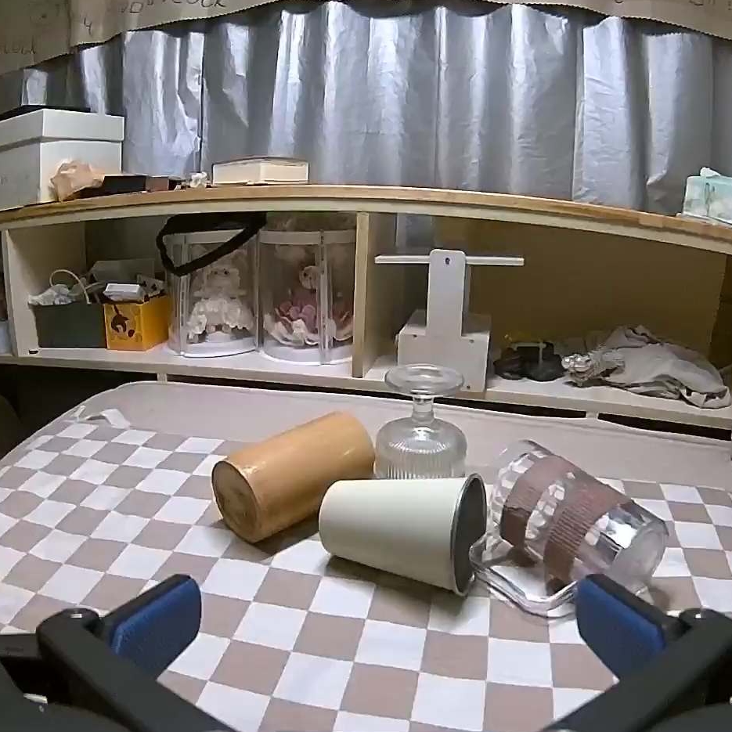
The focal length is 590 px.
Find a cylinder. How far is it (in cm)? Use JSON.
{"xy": [295, 471], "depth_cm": 43.9}
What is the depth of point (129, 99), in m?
1.019
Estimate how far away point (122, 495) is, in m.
0.493
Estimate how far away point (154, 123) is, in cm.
105.2
